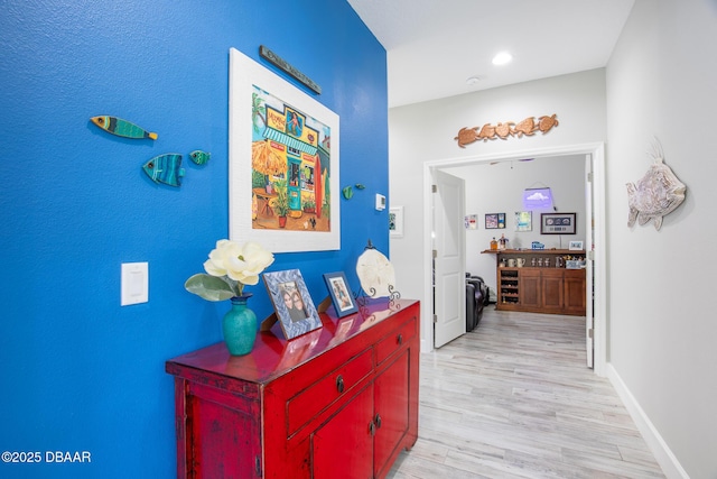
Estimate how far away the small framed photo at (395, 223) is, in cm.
407.8
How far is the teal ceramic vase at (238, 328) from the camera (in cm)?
112.9
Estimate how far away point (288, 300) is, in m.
1.401
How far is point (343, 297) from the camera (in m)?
1.724
